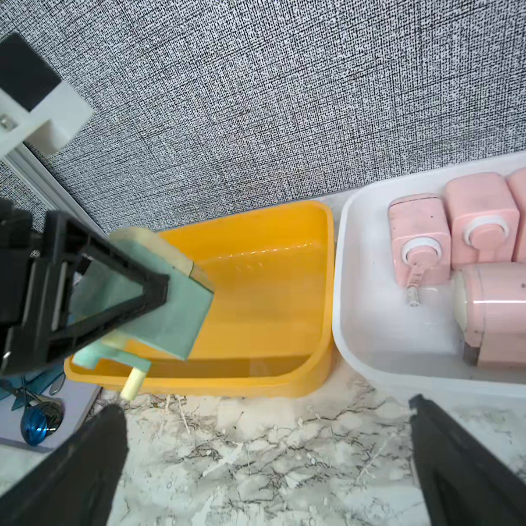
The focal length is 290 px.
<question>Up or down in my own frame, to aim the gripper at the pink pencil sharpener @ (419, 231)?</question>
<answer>down</answer>
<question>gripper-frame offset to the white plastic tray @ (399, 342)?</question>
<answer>13.7 centimetres to the right; 12.8 centimetres down; 17.8 centimetres forward</answer>
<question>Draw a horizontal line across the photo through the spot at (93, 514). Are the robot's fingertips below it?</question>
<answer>no</answer>
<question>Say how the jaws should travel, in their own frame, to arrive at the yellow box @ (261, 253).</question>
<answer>1.3 centimetres to the left; 12.9 centimetres down; 38.1 centimetres forward</answer>
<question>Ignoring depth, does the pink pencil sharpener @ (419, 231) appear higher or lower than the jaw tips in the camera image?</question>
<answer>higher</answer>
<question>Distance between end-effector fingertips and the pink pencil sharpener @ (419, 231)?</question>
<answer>~26.2 centimetres</answer>
